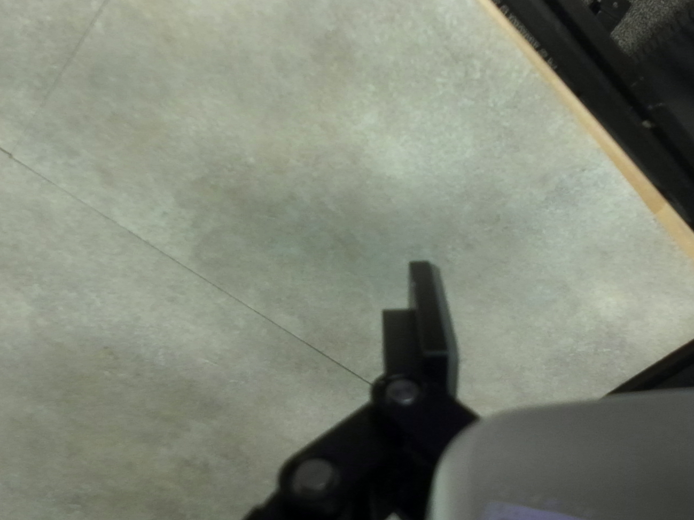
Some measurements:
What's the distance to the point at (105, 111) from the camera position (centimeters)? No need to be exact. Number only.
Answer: 23
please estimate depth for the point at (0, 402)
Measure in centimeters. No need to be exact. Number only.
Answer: 32
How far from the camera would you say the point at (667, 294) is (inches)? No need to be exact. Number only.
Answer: 10
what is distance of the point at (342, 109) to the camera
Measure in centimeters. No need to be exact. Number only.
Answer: 22
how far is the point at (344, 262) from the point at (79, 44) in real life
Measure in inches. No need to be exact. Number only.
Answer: 5
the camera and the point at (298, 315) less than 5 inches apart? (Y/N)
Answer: N
